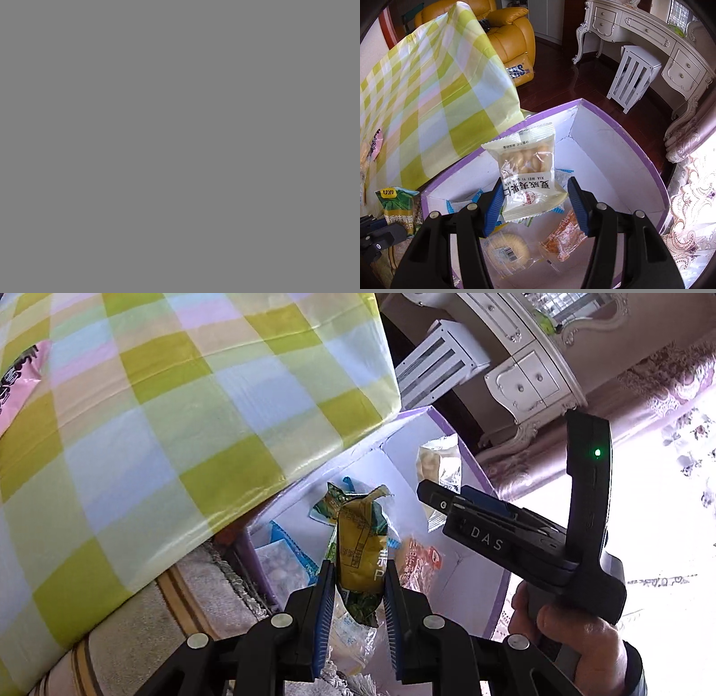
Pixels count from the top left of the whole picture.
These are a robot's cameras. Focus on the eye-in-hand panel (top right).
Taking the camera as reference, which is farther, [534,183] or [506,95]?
[506,95]

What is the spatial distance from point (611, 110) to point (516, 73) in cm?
78.5

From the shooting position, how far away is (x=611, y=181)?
250 millimetres

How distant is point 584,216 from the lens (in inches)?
2.84

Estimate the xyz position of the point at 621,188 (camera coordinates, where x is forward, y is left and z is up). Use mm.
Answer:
(230, -169, -85)

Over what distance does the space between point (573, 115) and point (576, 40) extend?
4.649 ft

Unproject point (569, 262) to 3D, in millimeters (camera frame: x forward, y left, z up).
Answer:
(187, -60, -222)

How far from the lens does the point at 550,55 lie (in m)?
1.36

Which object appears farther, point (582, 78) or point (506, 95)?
point (582, 78)

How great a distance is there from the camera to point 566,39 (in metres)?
1.19

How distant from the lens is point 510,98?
168 millimetres

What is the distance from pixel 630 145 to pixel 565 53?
1.62 metres

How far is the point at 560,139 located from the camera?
0.983 ft

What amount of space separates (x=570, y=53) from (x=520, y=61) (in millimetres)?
820

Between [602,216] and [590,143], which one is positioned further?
[590,143]

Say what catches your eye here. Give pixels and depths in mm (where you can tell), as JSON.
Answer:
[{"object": "orange packet", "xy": [564, 235], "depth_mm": 177}, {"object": "orange armchair", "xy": [511, 40], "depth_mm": 718}, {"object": "round pastry packet", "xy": [511, 244], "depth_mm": 179}, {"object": "white dresser", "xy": [649, 33]}, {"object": "pink packet", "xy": [376, 142]}, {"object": "white stool", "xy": [634, 78], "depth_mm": 684}]

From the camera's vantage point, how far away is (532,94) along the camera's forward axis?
40.81 inches

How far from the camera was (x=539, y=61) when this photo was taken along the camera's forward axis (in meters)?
1.28
